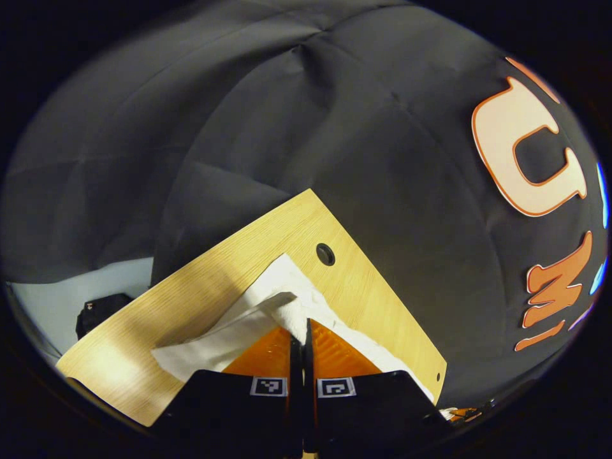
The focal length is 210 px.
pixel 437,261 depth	45.4 cm
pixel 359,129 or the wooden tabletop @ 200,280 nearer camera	the wooden tabletop @ 200,280
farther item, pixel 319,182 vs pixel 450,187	pixel 319,182
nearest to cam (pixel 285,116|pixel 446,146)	pixel 446,146
